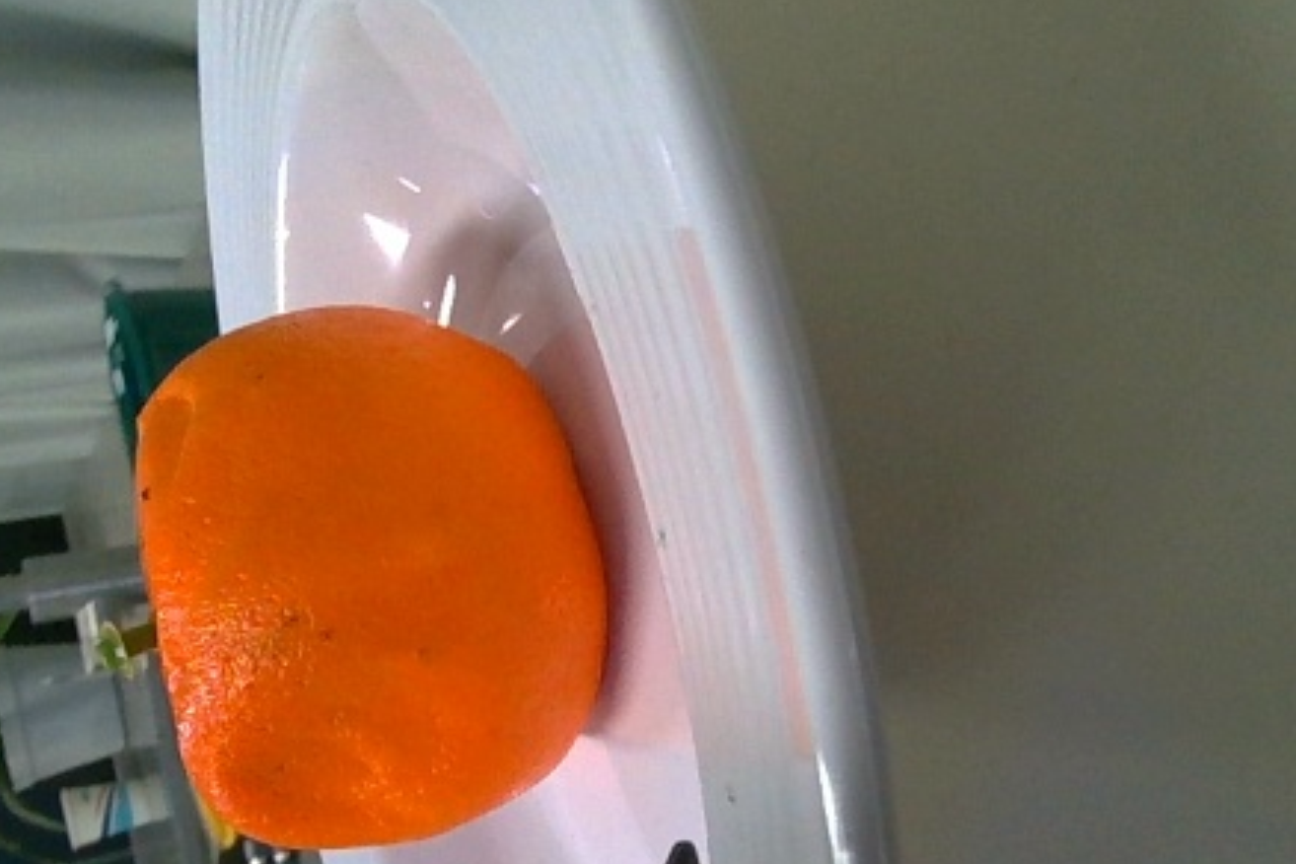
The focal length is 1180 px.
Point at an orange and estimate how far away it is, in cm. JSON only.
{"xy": [374, 560], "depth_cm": 13.4}
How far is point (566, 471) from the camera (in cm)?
15.1
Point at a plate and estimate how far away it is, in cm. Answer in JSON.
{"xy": [566, 220], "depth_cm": 7.9}
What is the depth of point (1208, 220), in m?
0.107
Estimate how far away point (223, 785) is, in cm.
13.8
